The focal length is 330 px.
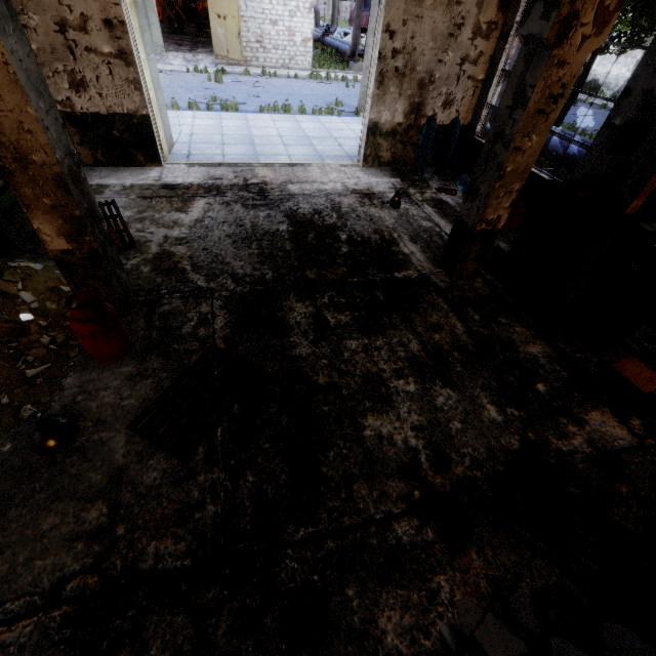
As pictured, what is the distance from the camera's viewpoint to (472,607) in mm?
2744

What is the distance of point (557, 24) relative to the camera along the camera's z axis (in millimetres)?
3613

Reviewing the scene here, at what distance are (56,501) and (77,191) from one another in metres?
3.28

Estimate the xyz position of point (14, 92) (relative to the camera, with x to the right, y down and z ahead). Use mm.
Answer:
(-2842, -2135, 2977)

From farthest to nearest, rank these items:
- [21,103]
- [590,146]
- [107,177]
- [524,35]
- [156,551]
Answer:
[107,177] → [590,146] → [524,35] → [21,103] → [156,551]

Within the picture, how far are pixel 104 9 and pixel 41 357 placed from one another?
23.5 feet

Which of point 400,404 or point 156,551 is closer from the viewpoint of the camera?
point 156,551

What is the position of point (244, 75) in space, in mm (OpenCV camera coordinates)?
(-4958, -14997, 19469)

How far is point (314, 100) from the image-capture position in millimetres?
16266

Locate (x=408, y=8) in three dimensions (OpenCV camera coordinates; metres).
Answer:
(1.87, -7.42, 7.62)

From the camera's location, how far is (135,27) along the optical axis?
7.18 metres

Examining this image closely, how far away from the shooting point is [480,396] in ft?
14.1

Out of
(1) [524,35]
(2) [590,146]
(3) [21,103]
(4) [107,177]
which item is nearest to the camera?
(3) [21,103]

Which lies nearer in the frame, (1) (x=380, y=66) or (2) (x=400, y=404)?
(2) (x=400, y=404)

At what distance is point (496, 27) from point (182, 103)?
11935mm

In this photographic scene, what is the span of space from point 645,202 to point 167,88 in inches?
735

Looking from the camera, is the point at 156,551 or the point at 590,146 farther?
the point at 590,146

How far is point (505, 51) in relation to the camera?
8328 mm

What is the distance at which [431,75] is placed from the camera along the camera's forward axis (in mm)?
8688

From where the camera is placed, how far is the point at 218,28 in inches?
794

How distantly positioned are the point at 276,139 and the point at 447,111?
18.4ft

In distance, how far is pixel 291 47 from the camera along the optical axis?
22109 millimetres

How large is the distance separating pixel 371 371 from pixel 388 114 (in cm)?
810
